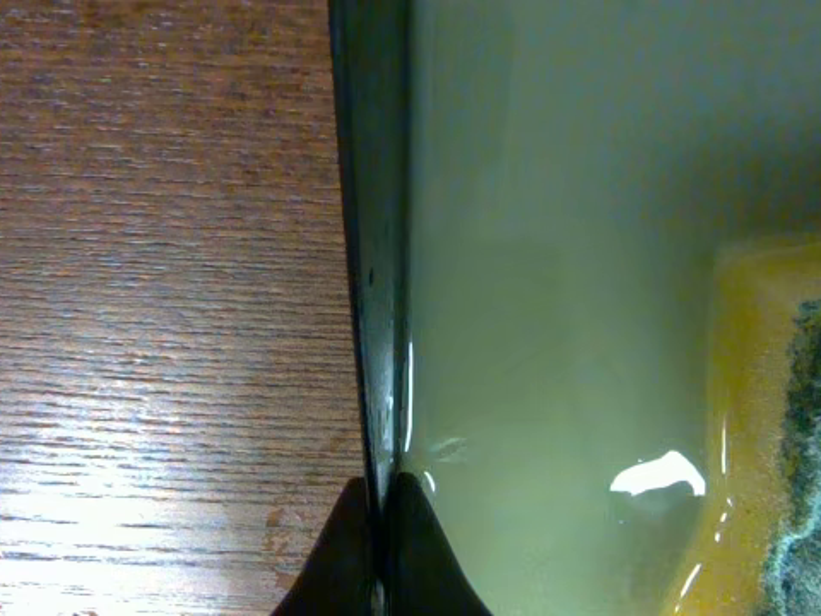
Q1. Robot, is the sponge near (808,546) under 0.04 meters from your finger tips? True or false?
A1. false

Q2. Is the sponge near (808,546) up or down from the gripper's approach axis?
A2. down

